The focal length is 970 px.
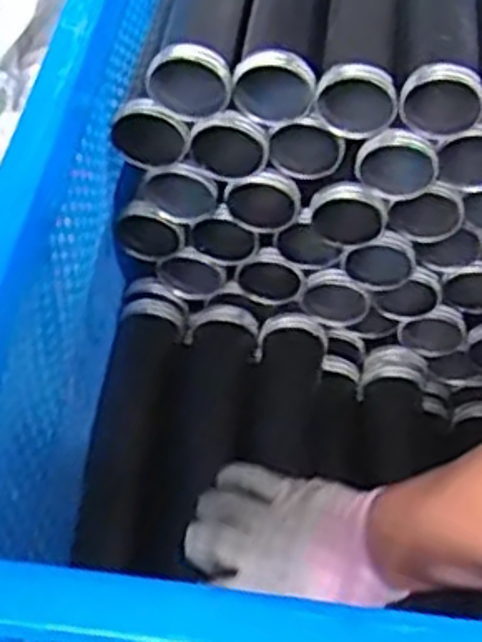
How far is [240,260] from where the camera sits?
0.812 meters

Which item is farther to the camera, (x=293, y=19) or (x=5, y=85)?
(x=5, y=85)

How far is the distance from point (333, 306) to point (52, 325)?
286 mm

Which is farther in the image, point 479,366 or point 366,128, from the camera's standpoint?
point 479,366

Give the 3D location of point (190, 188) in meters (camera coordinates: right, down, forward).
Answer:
(-0.040, -0.104, 0.767)

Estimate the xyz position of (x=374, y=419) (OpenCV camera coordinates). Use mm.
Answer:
(124, 91, 905)

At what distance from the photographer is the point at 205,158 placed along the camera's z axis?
0.720 meters

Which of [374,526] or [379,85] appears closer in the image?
[374,526]

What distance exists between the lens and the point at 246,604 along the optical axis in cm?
38.9

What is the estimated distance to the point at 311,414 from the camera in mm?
902

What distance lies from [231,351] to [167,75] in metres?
0.284

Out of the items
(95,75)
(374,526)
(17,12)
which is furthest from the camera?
(17,12)

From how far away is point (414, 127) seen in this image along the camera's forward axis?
2.232 ft

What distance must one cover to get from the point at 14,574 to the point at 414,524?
0.702 feet

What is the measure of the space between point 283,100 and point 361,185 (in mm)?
85

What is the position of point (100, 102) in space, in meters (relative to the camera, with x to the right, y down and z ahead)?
(-0.099, -0.154, 0.684)

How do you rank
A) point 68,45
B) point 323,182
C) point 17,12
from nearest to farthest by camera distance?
point 68,45
point 323,182
point 17,12

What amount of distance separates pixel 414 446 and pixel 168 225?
322 mm

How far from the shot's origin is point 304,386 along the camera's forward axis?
88.4 centimetres

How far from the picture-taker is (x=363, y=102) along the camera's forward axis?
0.672 metres

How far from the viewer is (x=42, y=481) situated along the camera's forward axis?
0.643m

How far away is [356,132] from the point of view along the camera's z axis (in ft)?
2.270

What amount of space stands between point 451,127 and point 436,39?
2.45 inches
